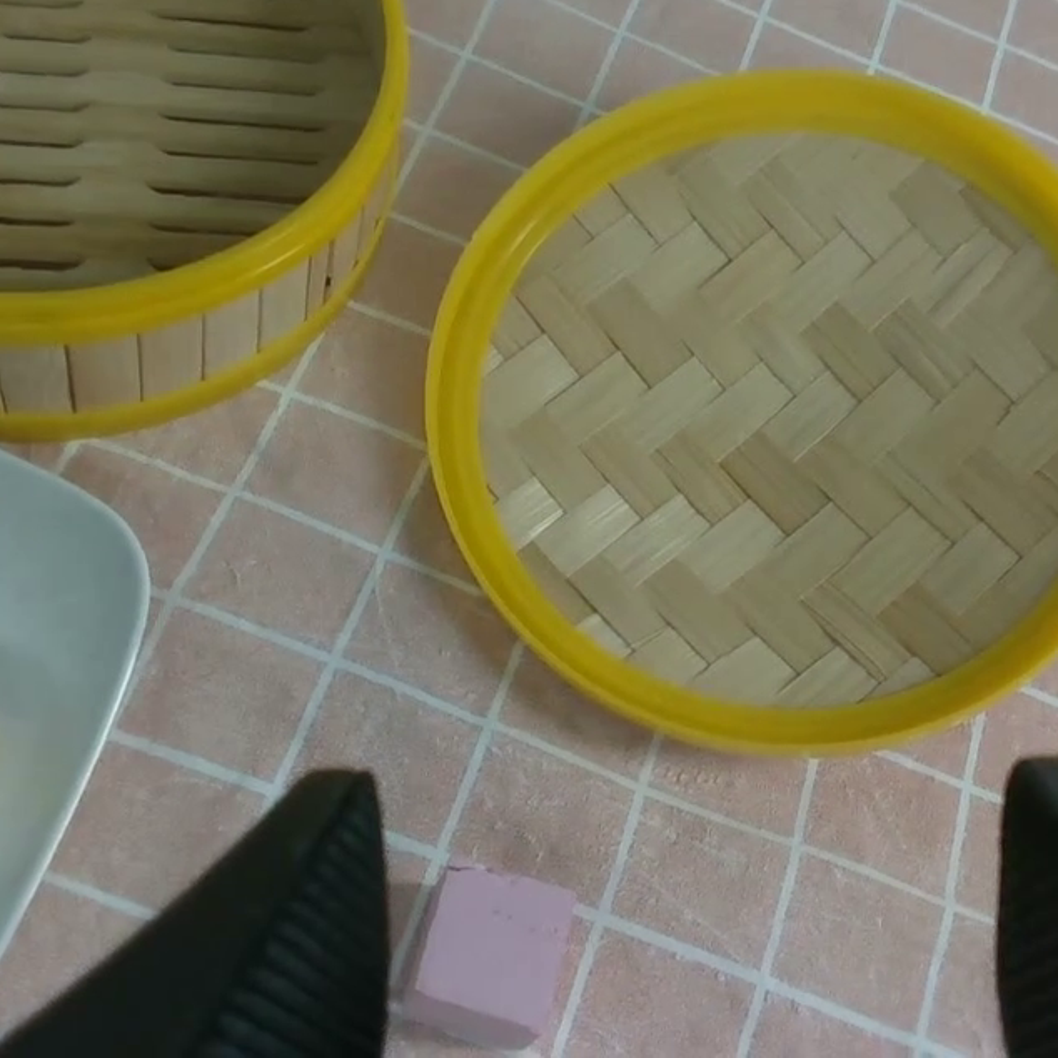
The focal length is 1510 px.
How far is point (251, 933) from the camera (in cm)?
8.9
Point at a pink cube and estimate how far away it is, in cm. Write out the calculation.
Location: (479, 993)
Endpoints: (423, 939), (558, 976)
Span in pixels = √((558 - 423)² + (976 - 939)²) = 140 px
Actual span ≈ 3.5 cm
Depth = focal length · actual span / span in pixels = 1510 · 3.5 / 140 = 37.8 cm
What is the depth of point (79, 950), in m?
0.389
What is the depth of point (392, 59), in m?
0.466
